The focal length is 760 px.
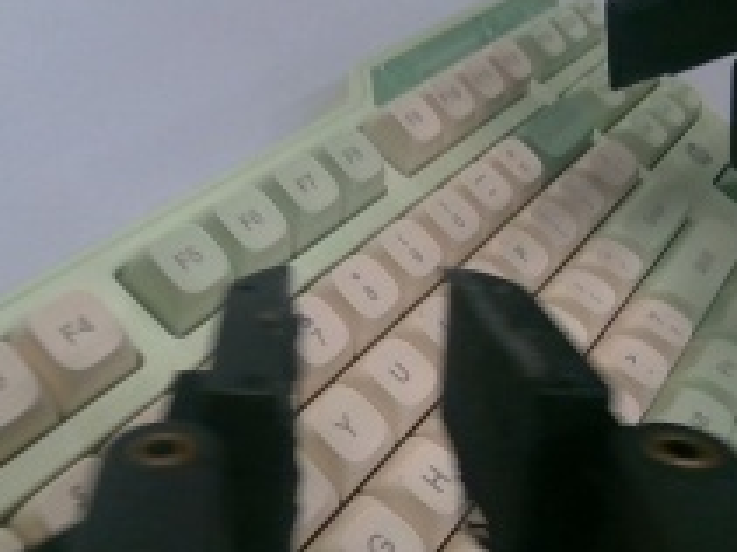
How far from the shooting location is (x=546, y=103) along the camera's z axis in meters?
0.26

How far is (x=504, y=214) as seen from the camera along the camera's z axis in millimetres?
208

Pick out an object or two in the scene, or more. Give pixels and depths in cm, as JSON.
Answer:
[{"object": "keyboard", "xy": [462, 197], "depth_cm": 20.3}]

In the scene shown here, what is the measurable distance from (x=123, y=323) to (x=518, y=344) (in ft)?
0.29

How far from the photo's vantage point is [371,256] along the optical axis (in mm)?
174

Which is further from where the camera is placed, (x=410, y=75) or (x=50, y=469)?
(x=410, y=75)

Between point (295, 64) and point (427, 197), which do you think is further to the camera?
point (295, 64)

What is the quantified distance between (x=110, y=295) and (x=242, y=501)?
0.08m

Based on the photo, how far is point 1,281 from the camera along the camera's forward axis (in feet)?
0.58

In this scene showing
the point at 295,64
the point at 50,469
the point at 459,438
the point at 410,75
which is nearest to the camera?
the point at 459,438

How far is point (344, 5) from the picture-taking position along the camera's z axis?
1.046ft

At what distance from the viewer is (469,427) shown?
9.6 centimetres

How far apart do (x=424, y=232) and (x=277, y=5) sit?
15.9 centimetres

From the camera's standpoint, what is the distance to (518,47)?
254 millimetres

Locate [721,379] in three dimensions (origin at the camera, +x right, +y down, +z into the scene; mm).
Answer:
(86, 26, 194)

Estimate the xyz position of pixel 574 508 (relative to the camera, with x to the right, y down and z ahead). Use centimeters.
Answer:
(2.1, 2.4, 8.0)

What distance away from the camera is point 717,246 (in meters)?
0.23

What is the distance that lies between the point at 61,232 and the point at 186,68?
0.09m
